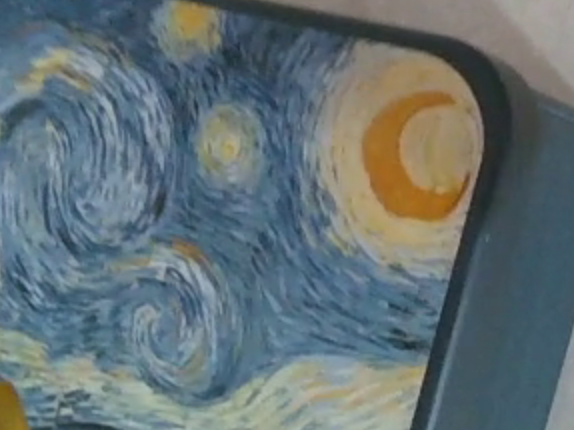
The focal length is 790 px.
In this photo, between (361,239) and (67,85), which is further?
(67,85)

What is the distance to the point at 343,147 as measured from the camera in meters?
0.126

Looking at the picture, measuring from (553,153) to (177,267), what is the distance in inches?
2.73

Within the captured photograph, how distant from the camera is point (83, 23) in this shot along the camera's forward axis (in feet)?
0.541

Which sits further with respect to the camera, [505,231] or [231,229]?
[231,229]

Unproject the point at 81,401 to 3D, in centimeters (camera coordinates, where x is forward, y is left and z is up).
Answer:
(16.1, 3.8, -3.5)

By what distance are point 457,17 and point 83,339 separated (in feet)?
0.379

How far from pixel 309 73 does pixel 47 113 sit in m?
0.066

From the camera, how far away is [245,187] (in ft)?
0.454

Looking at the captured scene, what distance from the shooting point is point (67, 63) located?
0.167 metres

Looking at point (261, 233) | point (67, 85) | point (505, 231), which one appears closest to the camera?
point (505, 231)

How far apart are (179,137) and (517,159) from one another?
6.4cm

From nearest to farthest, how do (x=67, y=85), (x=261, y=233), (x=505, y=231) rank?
1. (x=505, y=231)
2. (x=261, y=233)
3. (x=67, y=85)

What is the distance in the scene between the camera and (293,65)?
132mm

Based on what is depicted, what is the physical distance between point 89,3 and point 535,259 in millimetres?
102

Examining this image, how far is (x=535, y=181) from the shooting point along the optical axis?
0.120 m

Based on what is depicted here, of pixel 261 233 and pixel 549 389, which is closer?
pixel 261 233

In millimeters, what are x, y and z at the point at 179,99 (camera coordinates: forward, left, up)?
(148, 20, 22)

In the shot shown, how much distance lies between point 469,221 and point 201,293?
0.053 metres

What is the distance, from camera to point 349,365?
4.93 inches

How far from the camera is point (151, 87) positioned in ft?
0.500

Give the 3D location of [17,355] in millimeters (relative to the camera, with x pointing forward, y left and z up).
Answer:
(173, 54, -28)

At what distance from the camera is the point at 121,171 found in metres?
0.157
